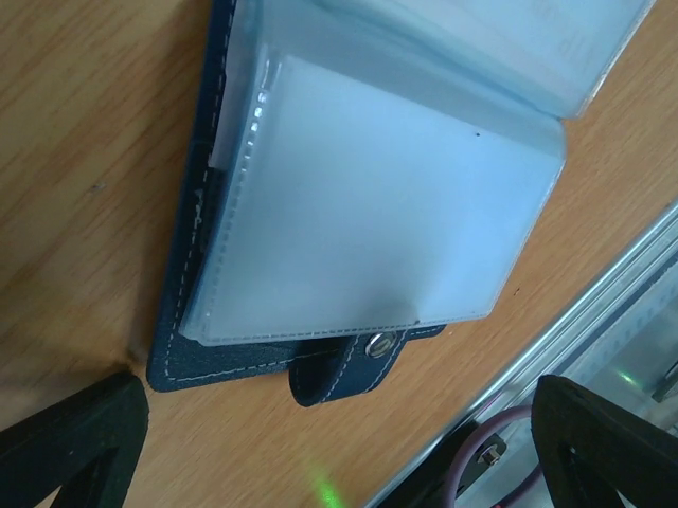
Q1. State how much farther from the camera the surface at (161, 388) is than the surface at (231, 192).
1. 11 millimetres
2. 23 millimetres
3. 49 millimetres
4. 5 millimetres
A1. 2

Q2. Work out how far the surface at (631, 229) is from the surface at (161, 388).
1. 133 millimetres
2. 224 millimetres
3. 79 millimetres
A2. 2

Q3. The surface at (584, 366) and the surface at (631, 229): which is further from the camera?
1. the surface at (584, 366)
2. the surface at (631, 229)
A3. 1

